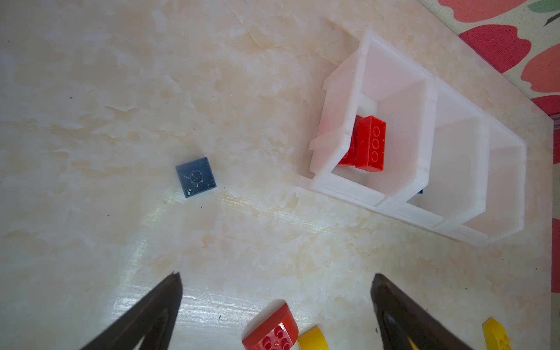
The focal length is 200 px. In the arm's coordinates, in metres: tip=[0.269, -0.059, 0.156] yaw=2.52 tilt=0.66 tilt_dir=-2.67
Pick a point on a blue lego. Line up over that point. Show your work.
Blue lego: pixel (193, 171)
Where the gripper would land: (231, 232)
Error right in the image ~ -0.043 m
Error up in the image ~ 0.063 m
Image right, in the arm's axes = (cos(yaw), sin(yaw)) = (cos(2.52), sin(2.52)) = (-0.813, 0.582)
Image up, in the arm's axes = (-sin(yaw), cos(yaw)) = (-0.582, -0.813)
Move = error right * image right + error up * image up = -0.043 * (-0.813, 0.582) + 0.063 * (-0.582, -0.813) = (-0.002, -0.076) m
Target = tip + move = (0.269, -0.059) + (-0.002, -0.076) = (0.267, -0.135) m
Length of the move = sqrt((-0.002)**2 + (-0.076)**2) = 0.076 m
Lined up already (within 0.02 m)? 0.076 >= 0.02, so no
